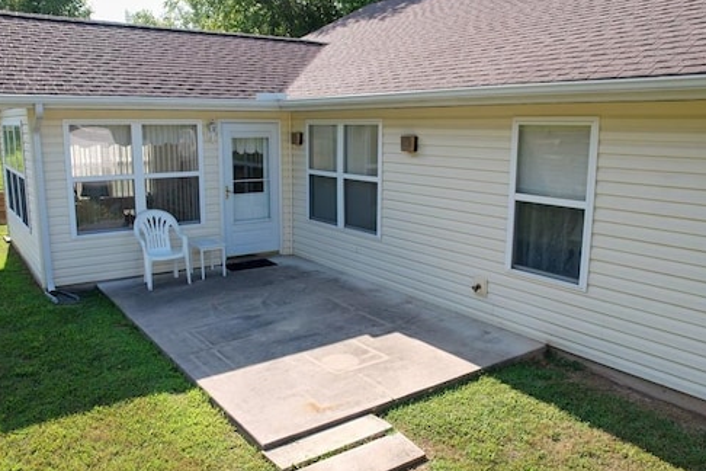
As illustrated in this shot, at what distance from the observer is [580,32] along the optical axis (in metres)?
5.40

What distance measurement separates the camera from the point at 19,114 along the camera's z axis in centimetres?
720

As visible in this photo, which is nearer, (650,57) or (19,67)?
(650,57)

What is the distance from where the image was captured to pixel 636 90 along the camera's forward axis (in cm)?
408

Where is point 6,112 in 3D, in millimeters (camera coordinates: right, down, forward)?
(-5171, -1831, 8383)

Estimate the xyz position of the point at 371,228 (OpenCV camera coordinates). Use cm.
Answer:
(23, -8, 721)

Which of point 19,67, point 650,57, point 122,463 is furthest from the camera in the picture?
point 19,67

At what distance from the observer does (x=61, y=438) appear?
3640 mm

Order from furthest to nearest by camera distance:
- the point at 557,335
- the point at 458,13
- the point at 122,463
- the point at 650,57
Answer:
1. the point at 458,13
2. the point at 557,335
3. the point at 650,57
4. the point at 122,463

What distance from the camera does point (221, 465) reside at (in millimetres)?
3415

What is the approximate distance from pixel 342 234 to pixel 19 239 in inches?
203

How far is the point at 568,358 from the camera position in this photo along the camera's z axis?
5.06 metres

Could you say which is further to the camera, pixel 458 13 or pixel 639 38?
pixel 458 13

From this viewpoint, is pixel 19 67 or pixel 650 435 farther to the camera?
pixel 19 67

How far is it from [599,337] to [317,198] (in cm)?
435

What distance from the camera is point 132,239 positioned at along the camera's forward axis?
7260 mm

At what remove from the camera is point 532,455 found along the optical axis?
357 cm

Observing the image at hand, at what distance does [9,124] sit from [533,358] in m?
7.93

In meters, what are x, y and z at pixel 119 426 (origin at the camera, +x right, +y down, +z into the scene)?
(-1.56, 1.28, 3.79)

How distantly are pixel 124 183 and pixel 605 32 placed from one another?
5.63m

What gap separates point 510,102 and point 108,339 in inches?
168

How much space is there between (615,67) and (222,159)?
5067mm

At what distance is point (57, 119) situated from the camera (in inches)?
257
